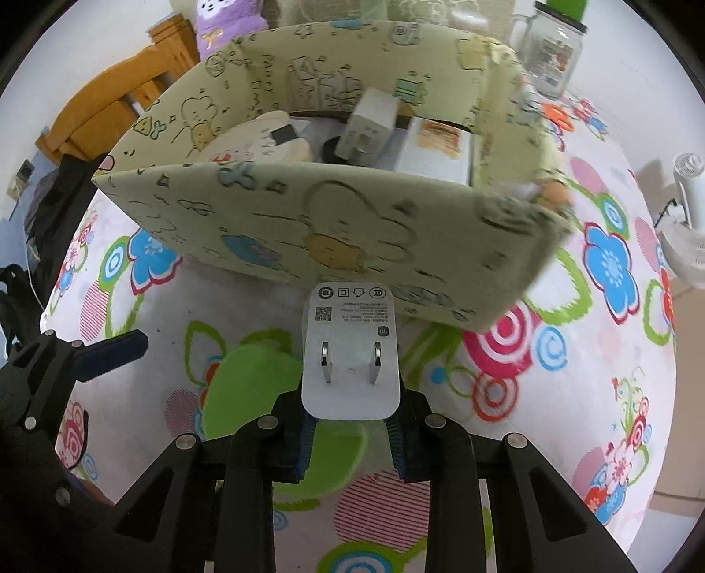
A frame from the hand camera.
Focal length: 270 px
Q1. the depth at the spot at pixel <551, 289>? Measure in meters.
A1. 0.140 m from the camera.

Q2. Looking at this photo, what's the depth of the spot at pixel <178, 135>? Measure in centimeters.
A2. Maybe 11.7 cm.

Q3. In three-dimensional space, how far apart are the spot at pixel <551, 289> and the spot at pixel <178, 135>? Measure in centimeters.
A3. They're about 25.3 cm apart.

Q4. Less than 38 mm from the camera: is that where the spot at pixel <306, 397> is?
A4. no

